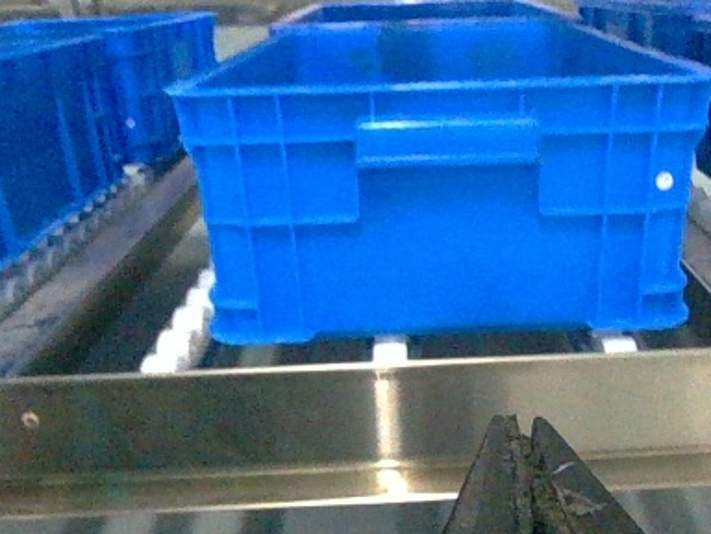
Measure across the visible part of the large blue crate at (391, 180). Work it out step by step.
Physical size ~ 29.0 cm
Edges: (200, 188), (691, 169)
Size in the image = sqrt((691 - 200)**2 + (188 - 169)**2) = 491 px
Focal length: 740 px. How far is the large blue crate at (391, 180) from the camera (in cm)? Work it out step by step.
Depth = focal length * physical size / size in the image = 740 * 29.0 / 491 = 43.7 cm
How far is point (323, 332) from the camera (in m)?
0.48
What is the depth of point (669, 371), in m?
0.42
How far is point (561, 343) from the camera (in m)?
0.50
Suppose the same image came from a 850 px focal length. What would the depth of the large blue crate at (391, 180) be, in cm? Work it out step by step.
Depth = focal length * physical size / size in the image = 850 * 29.0 / 491 = 50.2 cm
